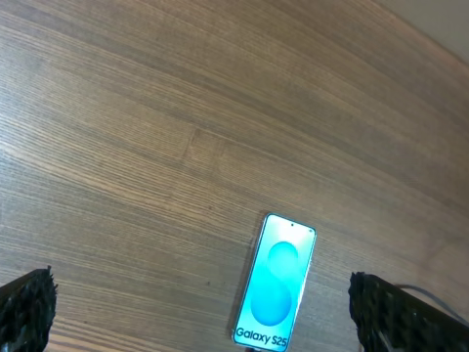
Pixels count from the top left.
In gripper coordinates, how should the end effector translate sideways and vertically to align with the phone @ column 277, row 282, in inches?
right by 3.1 inches, down by 7.6 inches
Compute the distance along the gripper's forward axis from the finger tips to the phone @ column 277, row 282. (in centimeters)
about 19.9 centimeters
